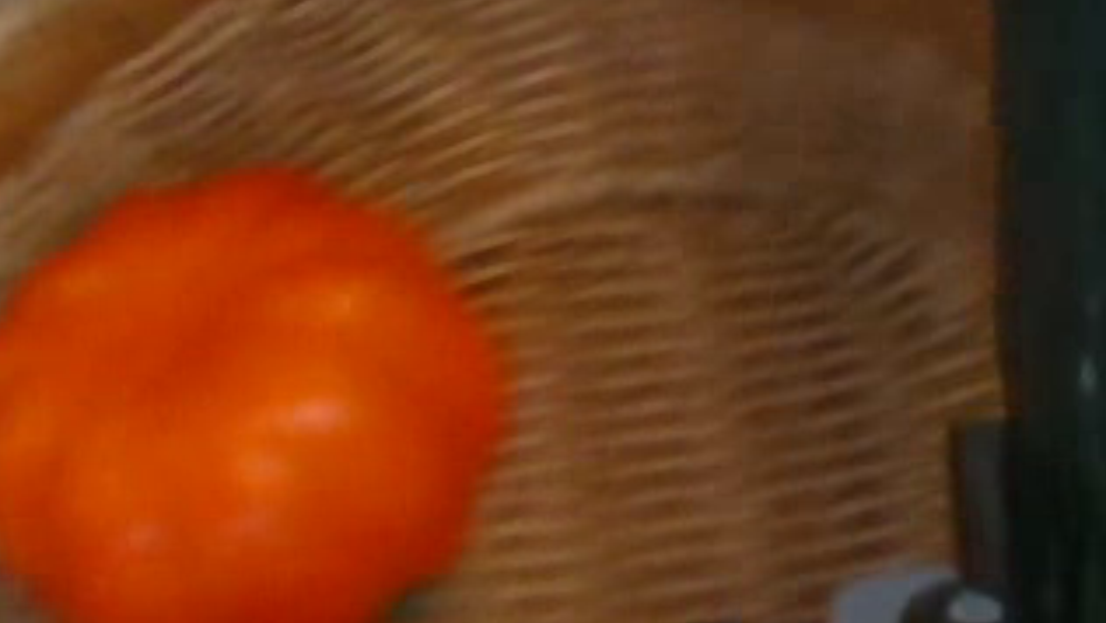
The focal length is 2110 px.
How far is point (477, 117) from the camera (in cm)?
33.4
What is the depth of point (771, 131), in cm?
33.0
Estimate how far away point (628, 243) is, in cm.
33.5
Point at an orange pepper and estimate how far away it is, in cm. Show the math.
Location: (225, 407)
Edges: (26, 590), (436, 262)
Apparent size = sqrt((436 - 26)^2 + (590 - 262)^2) = 525 px
True size: about 7.3 cm
Distance from the camera = focal length * true size / apparent size = 2110 * 7.3 / 525 = 29.3 cm
